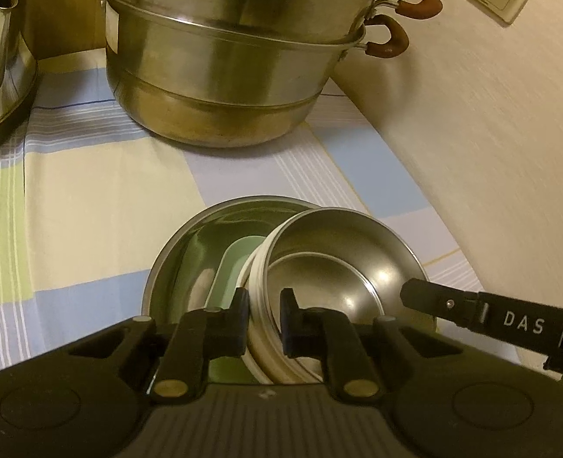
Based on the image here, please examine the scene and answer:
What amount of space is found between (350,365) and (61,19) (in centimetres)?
49.3

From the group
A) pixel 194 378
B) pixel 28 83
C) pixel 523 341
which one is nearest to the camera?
pixel 194 378

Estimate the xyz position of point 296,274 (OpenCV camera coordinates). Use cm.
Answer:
(0.9, 2.7, 19.1)

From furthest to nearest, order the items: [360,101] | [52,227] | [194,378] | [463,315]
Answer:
[360,101] > [52,227] > [463,315] > [194,378]

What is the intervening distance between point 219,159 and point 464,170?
1.022 ft

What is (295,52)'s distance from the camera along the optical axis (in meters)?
0.247

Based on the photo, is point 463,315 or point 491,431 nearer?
point 491,431

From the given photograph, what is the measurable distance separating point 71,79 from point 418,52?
47.1 cm

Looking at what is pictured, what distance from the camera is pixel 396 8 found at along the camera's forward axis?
242 millimetres

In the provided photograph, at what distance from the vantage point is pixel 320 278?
0.644 ft

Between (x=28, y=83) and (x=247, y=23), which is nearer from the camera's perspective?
(x=247, y=23)

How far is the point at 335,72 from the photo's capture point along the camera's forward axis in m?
0.519

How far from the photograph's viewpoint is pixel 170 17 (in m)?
0.199

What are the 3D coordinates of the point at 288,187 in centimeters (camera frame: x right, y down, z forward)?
(0.7, -4.4, 34.6)

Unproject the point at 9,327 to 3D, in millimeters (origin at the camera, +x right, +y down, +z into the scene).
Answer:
(-210, 80, 178)

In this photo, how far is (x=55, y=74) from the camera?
0.316 m

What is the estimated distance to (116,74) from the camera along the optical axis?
26.4 cm

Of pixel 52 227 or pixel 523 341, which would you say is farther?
pixel 52 227

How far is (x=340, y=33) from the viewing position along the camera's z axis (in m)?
0.255

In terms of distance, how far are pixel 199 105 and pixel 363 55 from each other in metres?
0.332

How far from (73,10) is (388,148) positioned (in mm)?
496

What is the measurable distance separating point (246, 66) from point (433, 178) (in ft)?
1.011

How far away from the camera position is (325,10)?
22.2 cm
